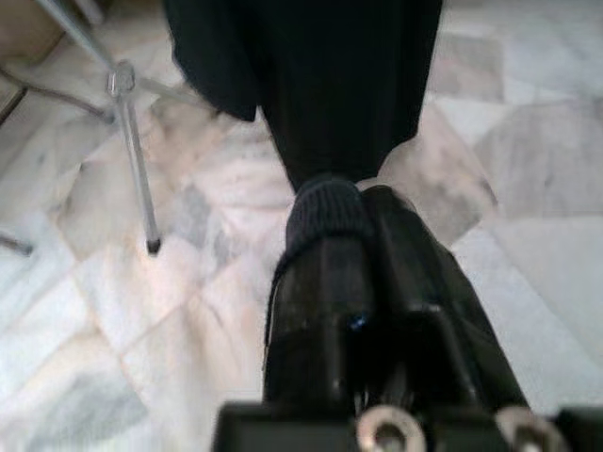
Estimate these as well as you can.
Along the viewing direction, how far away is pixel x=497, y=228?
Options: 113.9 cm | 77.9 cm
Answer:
77.9 cm
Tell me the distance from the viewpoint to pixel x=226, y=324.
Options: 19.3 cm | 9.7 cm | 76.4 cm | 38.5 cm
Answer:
76.4 cm
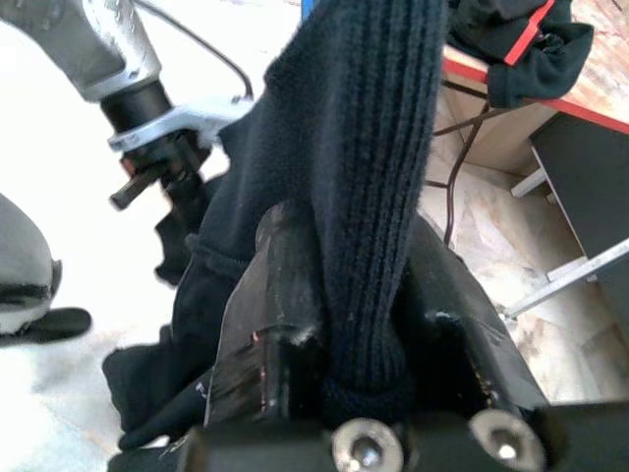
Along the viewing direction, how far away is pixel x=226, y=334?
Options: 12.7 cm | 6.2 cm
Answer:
6.2 cm
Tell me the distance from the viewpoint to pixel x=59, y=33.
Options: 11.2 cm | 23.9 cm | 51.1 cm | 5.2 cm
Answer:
23.9 cm
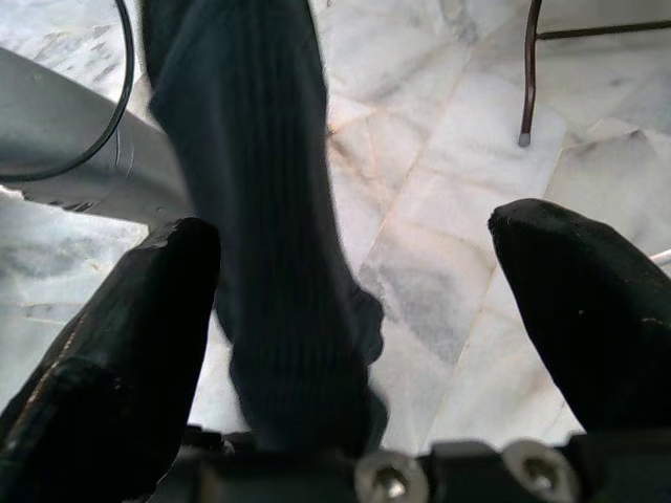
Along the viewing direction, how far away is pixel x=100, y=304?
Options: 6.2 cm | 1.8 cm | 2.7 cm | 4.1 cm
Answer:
6.2 cm
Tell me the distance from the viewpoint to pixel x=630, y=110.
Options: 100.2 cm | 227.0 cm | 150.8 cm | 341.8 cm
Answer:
100.2 cm
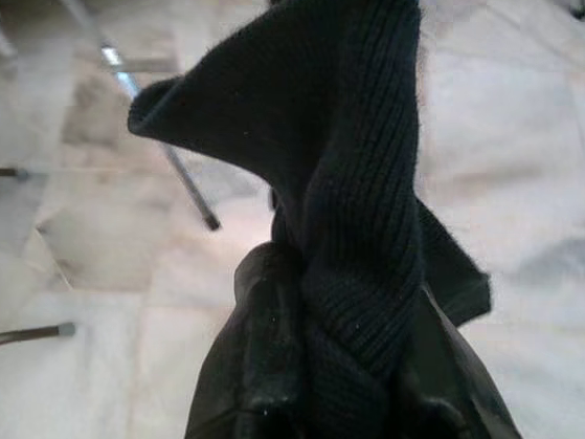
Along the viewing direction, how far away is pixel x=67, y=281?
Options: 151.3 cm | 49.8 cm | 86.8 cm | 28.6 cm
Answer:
86.8 cm
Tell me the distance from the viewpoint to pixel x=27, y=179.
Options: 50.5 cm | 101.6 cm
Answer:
101.6 cm
